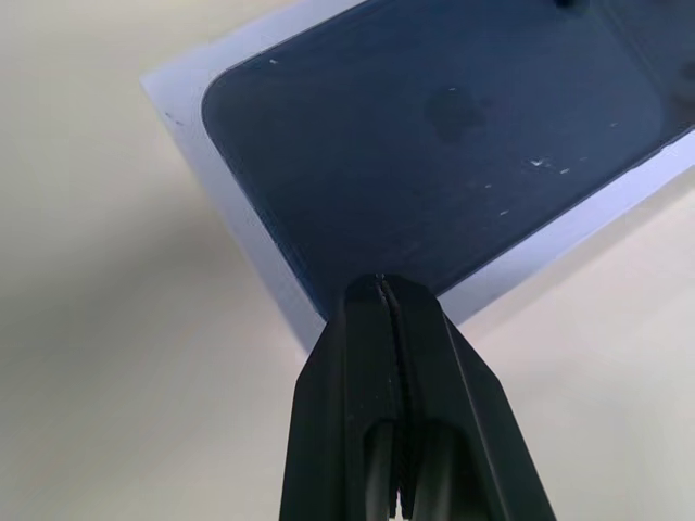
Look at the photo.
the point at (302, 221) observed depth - 10.2 centimeters
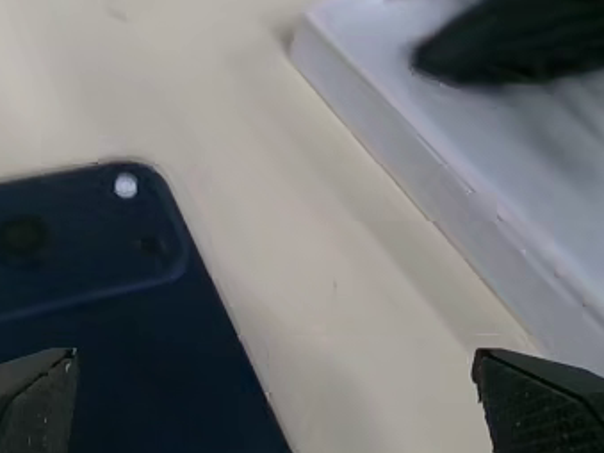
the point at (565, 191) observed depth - 24.3 centimeters
